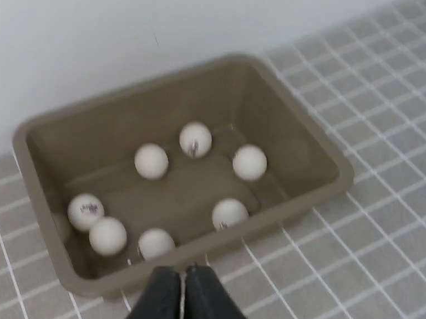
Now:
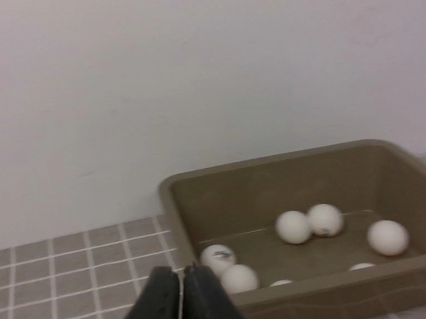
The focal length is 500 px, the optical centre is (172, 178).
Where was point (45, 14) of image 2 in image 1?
out of view
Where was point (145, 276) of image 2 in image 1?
[11, 234]
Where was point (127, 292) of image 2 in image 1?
out of view
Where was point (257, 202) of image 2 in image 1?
[122, 134]
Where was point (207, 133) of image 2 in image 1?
[59, 60]
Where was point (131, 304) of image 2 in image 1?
out of view
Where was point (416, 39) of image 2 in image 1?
out of view
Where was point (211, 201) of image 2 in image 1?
[73, 141]
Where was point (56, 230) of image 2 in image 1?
out of view
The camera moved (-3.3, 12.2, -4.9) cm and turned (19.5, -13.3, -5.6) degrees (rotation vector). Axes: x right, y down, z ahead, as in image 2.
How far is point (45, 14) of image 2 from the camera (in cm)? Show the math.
Match in image 1: out of view, so can't triangulate
Depth by eye ≈ 52.8 cm
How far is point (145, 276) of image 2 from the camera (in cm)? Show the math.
Match in image 1: (11, 234)
Lens distortion: small
Corrected for the turn = (11, 234) rotated by (-19.5, 13.3, 5.6) degrees = (110, 402)
Shift in y = 402 - 276 = 126 px
Pixels from centre = 402 - 178 = 224 px
Depth = (focal length * move down - pixels from centre * move ahead) / shift = (500 * 12.2 - 224 * (-4.9)) / 126 = (6100 - (-1097.6)) / 126 = 7197.6 / 126 = 57.1 cm
